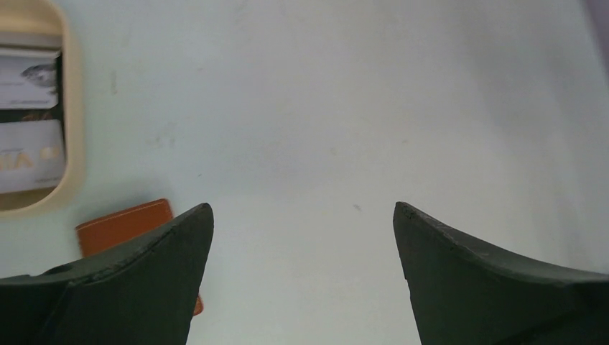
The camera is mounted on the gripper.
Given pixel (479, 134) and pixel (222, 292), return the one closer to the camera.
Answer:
pixel (222, 292)
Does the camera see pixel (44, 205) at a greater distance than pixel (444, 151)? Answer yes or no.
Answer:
no
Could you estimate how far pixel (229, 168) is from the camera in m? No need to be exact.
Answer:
0.32
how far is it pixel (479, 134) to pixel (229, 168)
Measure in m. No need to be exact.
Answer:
0.35
